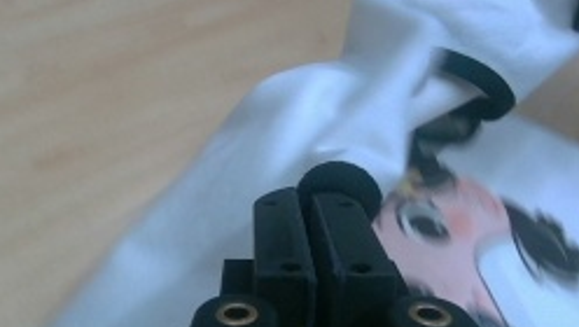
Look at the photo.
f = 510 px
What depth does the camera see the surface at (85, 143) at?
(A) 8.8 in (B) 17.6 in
A
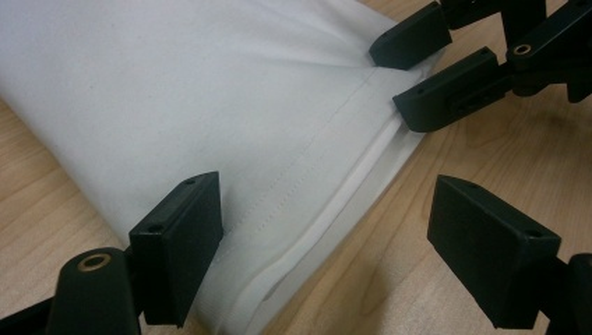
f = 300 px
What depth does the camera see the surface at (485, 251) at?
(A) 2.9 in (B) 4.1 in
A
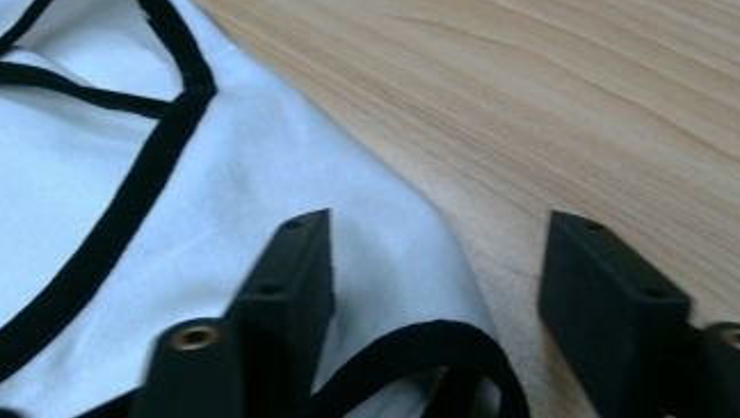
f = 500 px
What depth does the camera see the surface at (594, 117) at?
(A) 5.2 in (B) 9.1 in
A
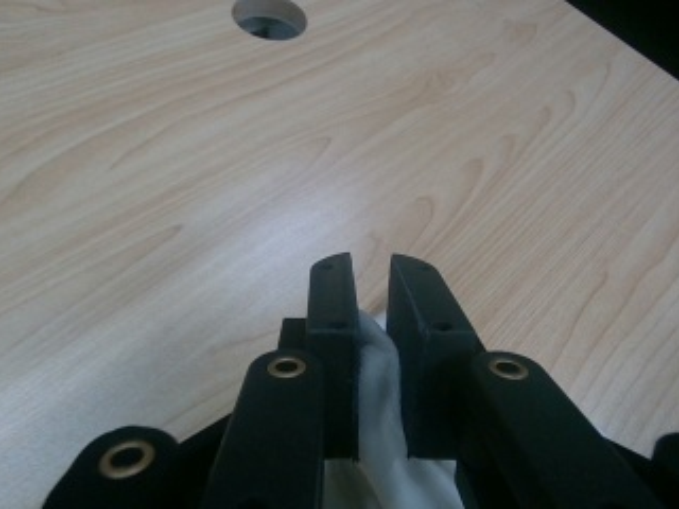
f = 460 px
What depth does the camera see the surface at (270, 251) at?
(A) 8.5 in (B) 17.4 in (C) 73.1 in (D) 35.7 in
A
